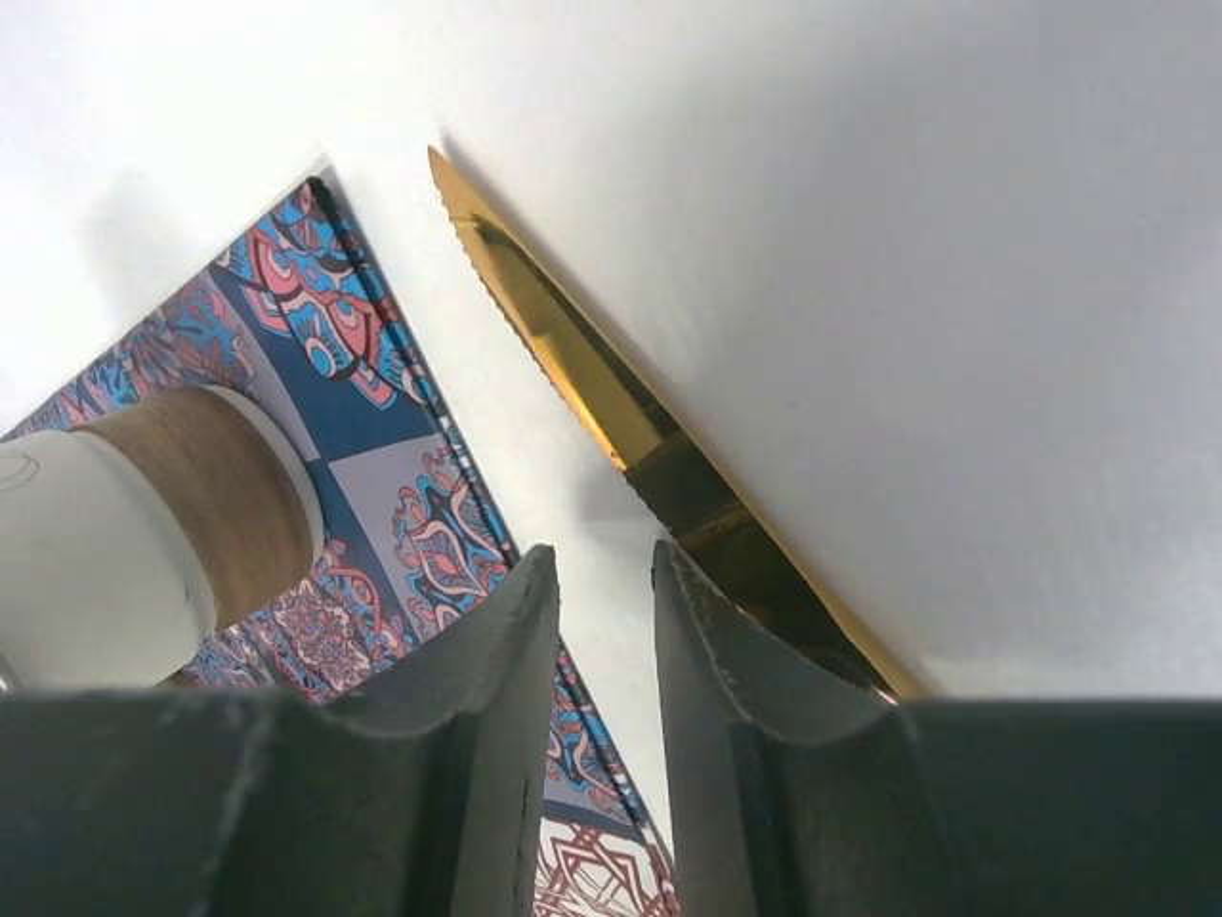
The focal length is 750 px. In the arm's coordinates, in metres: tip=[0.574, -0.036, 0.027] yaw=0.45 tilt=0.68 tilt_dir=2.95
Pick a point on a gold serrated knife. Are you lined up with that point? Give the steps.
Gold serrated knife: pixel (684, 491)
Where the gripper would land, going straight down: (627, 537)
Offset right in the image ≈ 0.014 m
Offset up in the image ≈ 0.015 m
Image right, in the arm's axes = (cos(yaw), sin(yaw)) = (cos(0.45), sin(0.45)) = (0.900, 0.435)
Image up, in the arm's axes = (-sin(yaw), cos(yaw)) = (-0.435, 0.900)
Move = offset right · image right + offset up · image up = 0.014 · (0.900, 0.435) + 0.015 · (-0.435, 0.900) = (0.006, 0.020) m
New position = tip + move = (0.574, -0.036) + (0.006, 0.020) = (0.580, -0.016) m
Length of the move = √(0.006² + 0.020²) = 0.021 m
Lined up (within 0.02 m)? 0.021 ≥ 0.02, so no
